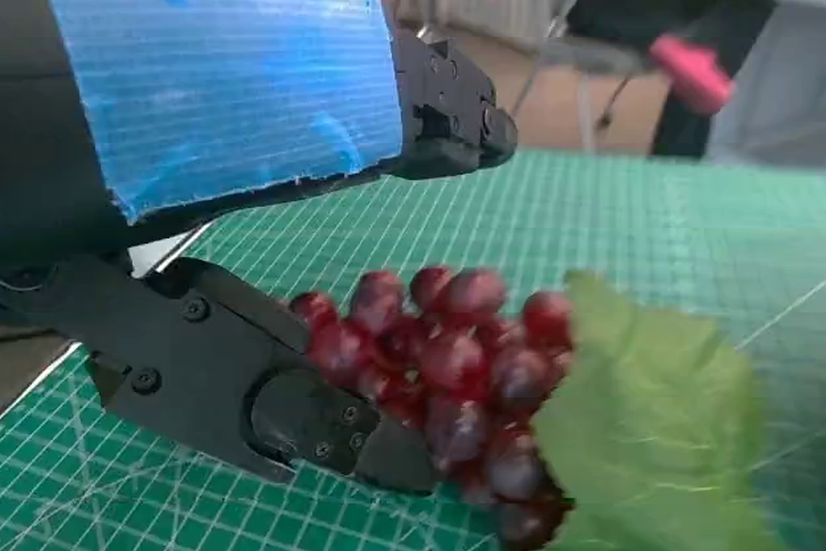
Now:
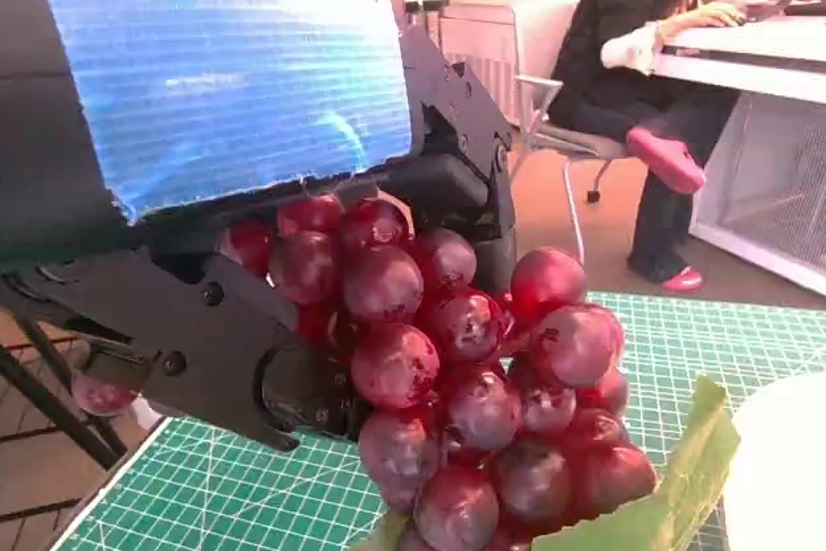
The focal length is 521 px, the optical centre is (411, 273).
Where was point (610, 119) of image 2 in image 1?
[634, 28]
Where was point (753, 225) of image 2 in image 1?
[773, 151]
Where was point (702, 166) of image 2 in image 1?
[729, 80]
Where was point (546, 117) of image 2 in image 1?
[564, 25]
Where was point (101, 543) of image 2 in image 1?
[71, 390]
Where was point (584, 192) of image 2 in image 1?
[596, 115]
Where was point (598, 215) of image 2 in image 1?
[610, 138]
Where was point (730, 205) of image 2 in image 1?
[748, 134]
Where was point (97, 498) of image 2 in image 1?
[67, 346]
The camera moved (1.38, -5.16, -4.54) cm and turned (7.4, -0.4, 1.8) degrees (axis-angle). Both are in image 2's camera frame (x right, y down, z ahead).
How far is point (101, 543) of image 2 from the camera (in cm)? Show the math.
Match in image 1: (71, 390)
Lens distortion: small
Corrected for the turn = (71, 390) rotated by (-7.4, 0.4, -1.8) degrees = (68, 474)
Parallax in y = 474 - 543 = -69 px
Pixels from centre = 474 - 273 = 201 px
Depth = (focal length * move down - pixels from centre * move ahead) / parallax = (521 * (-5.16) - 201 * (-4.54)) / (-69) = (-2688.36 - (-912.54)) / (-69) = -1775.82 / (-69) = 25.7 cm
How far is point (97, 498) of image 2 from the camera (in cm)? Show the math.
Match in image 1: (67, 346)
Lens distortion: small
Corrected for the turn = (67, 346) rotated by (-7.4, 0.4, -1.8) degrees = (66, 427)
Parallax in y = 427 - 498 = -71 px
Pixels from centre = 427 - 273 = 154 px
Depth = (focal length * move down - pixels from centre * move ahead) / parallax = (521 * (-5.16) - 154 * (-4.54)) / (-71) = (-2688.36 - (-699.16)) / (-71) = -1989.2 / (-71) = 28.0 cm
